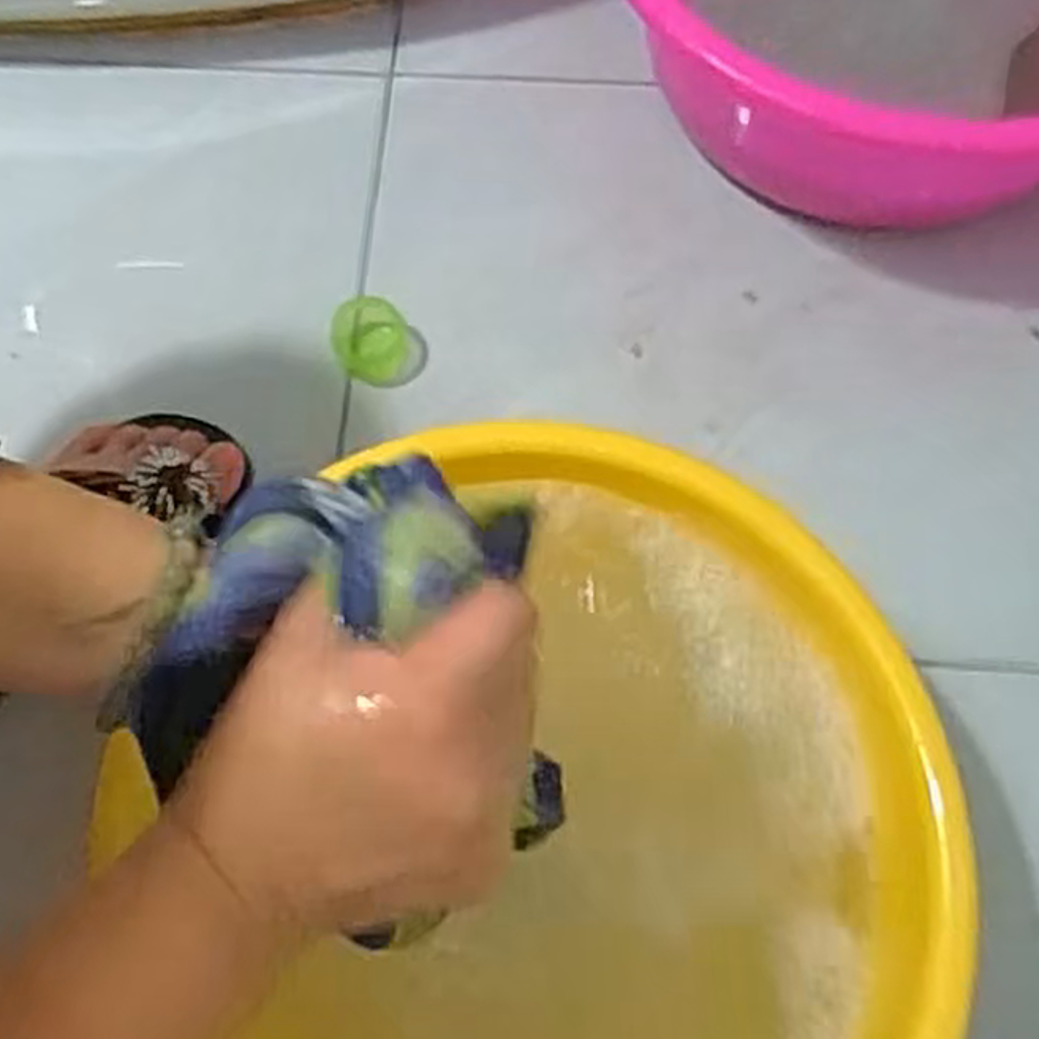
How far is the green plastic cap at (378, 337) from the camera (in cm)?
74.4
